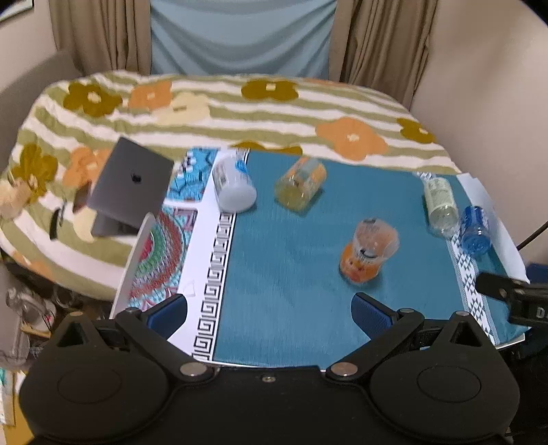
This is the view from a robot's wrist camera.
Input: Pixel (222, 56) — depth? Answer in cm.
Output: Somewhere near 129.7 cm.
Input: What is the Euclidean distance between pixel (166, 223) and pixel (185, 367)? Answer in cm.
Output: Roughly 36.4 cm.
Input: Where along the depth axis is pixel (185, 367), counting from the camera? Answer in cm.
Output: It's roughly 6.0 cm from the lens.
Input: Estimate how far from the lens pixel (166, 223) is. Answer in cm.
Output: Somewhere near 39.0 cm.
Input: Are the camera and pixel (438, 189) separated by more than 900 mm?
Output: no
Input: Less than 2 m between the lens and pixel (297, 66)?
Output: yes
